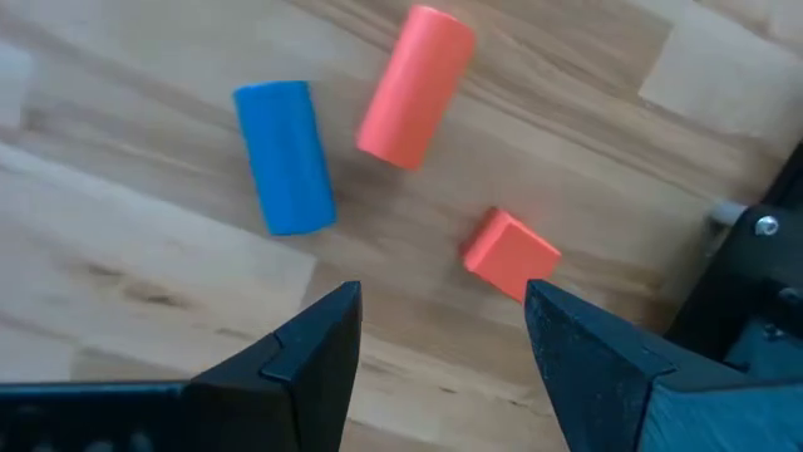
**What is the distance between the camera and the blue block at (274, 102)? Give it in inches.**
6.4 inches.

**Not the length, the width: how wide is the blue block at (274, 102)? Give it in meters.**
0.030 meters.

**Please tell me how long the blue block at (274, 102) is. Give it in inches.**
2.4 inches.

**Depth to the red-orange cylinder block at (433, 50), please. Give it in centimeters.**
15.9 centimeters.

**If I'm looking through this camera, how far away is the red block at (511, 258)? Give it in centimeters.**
18.2 centimeters.

